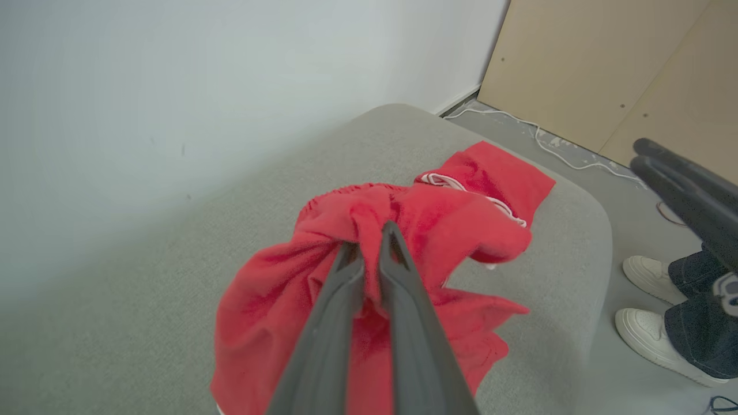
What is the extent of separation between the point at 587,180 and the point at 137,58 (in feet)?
4.693

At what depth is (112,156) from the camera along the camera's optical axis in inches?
14.65

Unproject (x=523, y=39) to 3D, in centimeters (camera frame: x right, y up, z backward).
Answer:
(65.7, 66.0, -112.8)

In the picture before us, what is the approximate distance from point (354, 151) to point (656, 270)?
984mm

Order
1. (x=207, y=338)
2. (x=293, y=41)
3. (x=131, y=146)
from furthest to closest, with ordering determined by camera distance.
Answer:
1. (x=293, y=41)
2. (x=131, y=146)
3. (x=207, y=338)

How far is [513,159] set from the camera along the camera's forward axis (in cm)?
45.1

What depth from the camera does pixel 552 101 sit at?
1209 millimetres

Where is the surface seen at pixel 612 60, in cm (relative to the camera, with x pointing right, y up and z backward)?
(93.4, 52.2, -100.7)

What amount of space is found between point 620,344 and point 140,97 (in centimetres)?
114.5

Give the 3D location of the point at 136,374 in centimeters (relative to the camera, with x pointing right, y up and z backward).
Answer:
(-19.2, -14.8, -22.5)

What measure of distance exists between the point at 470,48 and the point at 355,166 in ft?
2.944

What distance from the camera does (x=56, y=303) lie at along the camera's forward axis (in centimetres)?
27.0

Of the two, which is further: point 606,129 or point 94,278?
point 606,129

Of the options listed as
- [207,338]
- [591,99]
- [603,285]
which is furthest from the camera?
[591,99]

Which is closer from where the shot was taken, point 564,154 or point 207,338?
point 207,338

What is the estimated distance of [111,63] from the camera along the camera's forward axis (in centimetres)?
32.1

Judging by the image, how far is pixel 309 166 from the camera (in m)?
0.443

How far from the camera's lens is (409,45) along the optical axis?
2.468 feet

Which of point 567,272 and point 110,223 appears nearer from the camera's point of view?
point 567,272

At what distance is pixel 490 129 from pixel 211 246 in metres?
1.258

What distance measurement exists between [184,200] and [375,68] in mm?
517

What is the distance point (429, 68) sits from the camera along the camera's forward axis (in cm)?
89.9

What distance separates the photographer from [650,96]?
1002 millimetres
